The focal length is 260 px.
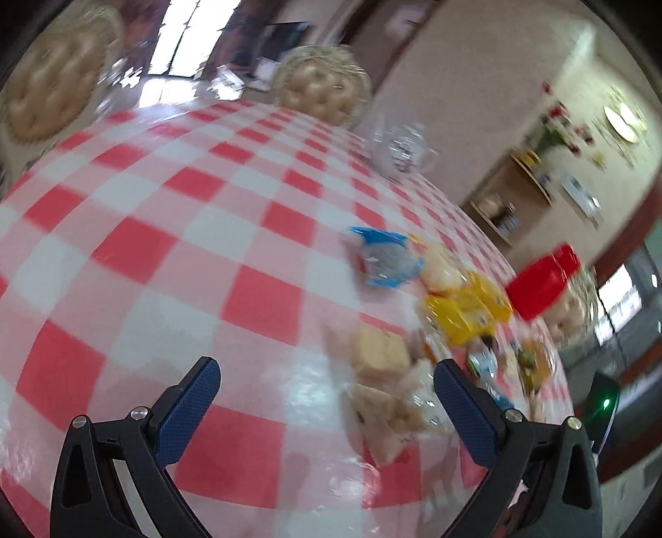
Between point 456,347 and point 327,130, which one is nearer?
point 456,347

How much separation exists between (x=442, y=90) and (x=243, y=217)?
1492 mm

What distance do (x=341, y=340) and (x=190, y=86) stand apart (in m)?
4.543

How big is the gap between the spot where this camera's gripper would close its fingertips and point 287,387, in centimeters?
4.2

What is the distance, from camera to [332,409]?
0.153 metres

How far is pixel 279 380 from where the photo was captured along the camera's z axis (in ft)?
0.490

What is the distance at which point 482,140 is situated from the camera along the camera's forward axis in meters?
0.942

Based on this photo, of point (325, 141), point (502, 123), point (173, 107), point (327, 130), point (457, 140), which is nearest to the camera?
point (173, 107)

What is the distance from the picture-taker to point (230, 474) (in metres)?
0.098

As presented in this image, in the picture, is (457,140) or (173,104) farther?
(457,140)

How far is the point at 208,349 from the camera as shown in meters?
0.138

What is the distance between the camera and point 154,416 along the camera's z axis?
6.2 cm

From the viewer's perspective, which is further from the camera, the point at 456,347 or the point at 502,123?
the point at 502,123

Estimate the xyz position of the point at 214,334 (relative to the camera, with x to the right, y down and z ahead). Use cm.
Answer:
(-7.0, 3.1, 14.6)

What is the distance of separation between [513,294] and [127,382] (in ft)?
2.394

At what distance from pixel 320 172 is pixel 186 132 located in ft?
0.737

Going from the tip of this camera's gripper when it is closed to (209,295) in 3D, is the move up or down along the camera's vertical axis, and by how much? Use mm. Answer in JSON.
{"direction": "up", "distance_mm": 28}

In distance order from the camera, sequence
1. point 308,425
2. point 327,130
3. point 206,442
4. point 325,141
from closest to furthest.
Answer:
1. point 206,442
2. point 308,425
3. point 325,141
4. point 327,130

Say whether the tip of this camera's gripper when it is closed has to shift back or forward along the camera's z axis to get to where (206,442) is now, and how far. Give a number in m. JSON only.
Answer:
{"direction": "back", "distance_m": 0.027}

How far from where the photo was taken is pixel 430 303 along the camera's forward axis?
0.877ft

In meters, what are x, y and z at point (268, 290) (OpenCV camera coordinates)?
(-0.044, 0.004, 0.191)

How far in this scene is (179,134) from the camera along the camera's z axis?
0.272 metres

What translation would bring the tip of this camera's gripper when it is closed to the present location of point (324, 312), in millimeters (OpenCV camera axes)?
(-1, -13, 74)

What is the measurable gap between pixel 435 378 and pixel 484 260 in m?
0.635

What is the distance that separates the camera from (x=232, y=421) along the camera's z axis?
0.390ft

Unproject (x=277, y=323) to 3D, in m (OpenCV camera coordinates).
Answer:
(-0.034, 0.027, 0.176)

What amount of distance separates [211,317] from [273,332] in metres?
0.043
